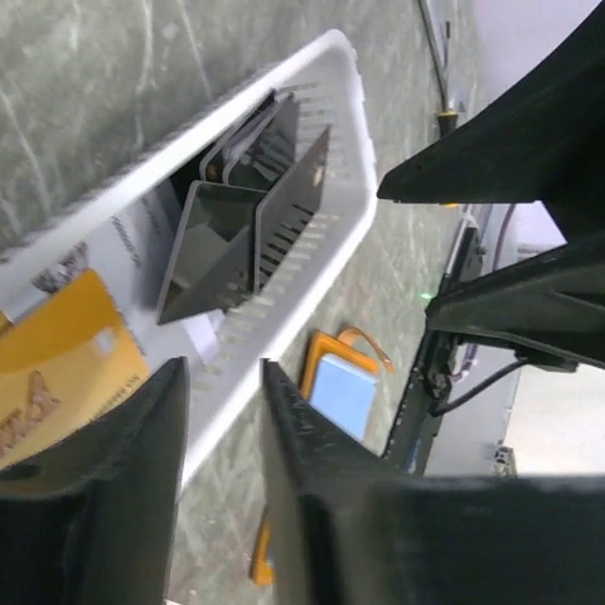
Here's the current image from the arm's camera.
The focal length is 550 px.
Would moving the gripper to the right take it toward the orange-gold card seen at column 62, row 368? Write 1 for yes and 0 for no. 0
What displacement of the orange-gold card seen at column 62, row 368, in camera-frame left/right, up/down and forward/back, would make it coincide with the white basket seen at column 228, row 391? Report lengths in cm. Right 5 cm, down 1 cm, forward 4 cm.
